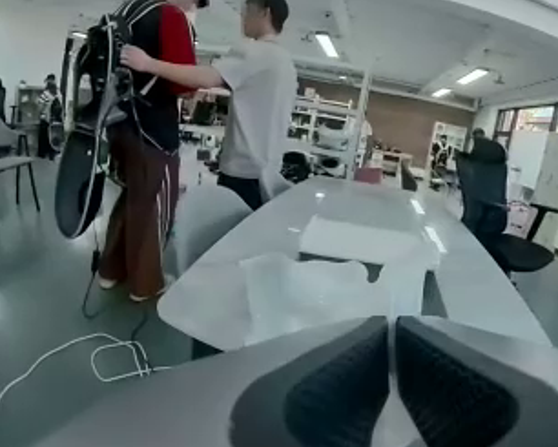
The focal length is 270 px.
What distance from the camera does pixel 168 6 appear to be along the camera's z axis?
0.978 metres

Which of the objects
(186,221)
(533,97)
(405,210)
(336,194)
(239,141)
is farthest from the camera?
(533,97)

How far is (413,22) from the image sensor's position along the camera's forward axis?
2.712 metres

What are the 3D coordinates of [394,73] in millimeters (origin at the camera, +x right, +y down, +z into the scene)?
(1784, -2520, 3879)

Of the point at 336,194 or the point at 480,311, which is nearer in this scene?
the point at 480,311

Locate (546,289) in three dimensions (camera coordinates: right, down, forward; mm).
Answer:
(2063, 642, 1515)

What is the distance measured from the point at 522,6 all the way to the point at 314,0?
254.2cm

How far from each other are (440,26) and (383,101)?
5.884 feet

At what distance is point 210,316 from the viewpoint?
1.365 feet

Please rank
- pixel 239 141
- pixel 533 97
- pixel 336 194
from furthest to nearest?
pixel 533 97 → pixel 239 141 → pixel 336 194

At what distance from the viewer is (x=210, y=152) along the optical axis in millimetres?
3380

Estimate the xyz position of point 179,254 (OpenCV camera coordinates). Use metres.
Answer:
(-0.216, 0.068, 0.634)

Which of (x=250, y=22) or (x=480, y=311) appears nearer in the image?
(x=480, y=311)

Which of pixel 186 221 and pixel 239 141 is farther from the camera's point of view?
pixel 239 141

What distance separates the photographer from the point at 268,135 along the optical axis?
4.164 feet

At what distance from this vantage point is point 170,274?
67.40 inches

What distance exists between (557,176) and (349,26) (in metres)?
3.737

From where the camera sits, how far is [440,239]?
2.271 ft

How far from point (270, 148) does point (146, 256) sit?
2.607 feet

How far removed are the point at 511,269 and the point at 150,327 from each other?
1842 mm

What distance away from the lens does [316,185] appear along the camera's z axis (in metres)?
1.201

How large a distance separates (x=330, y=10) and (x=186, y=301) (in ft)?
13.003

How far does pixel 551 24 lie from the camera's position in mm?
1283
